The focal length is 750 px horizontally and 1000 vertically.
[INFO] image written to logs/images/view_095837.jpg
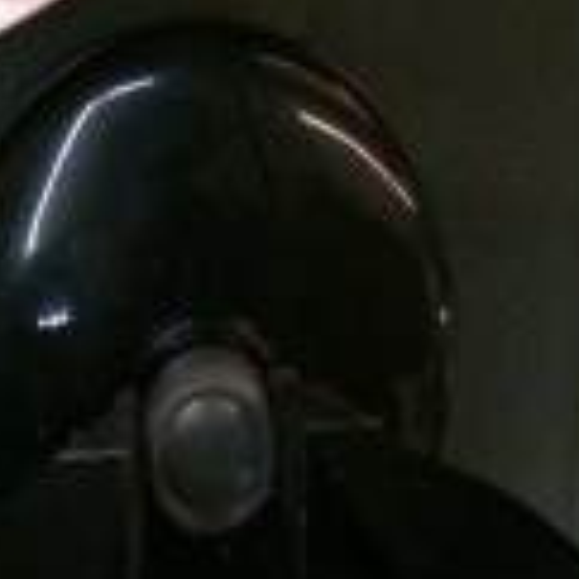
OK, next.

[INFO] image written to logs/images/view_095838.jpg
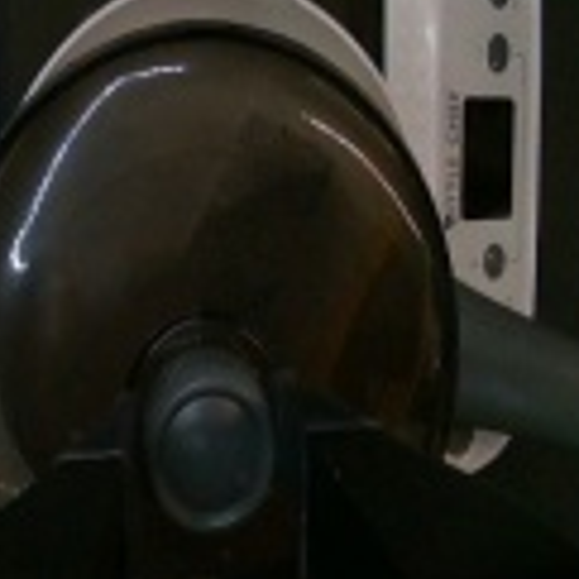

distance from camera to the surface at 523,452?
29.0 cm.
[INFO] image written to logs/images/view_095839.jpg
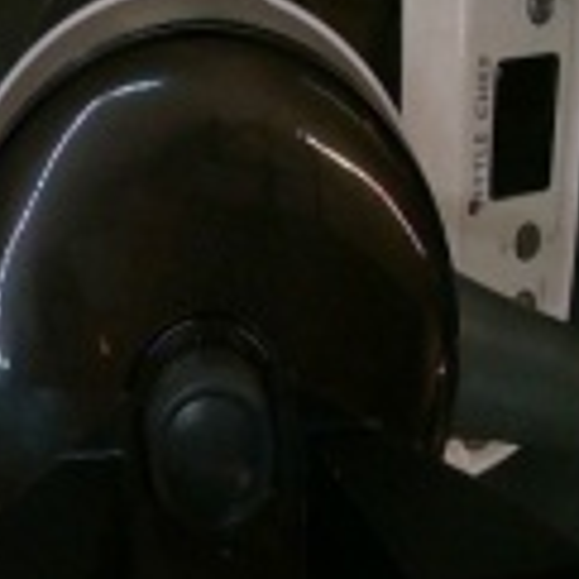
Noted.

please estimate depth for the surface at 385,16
19.7 cm.
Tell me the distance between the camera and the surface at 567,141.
22.2 cm.
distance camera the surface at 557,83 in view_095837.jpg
20.4 cm.
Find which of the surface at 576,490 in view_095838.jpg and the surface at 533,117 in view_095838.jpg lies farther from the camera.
The surface at 576,490 in view_095838.jpg.
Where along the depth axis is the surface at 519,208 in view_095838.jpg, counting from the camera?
25.6 cm.
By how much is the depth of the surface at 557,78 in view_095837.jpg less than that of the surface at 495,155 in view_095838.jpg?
4.6 cm.
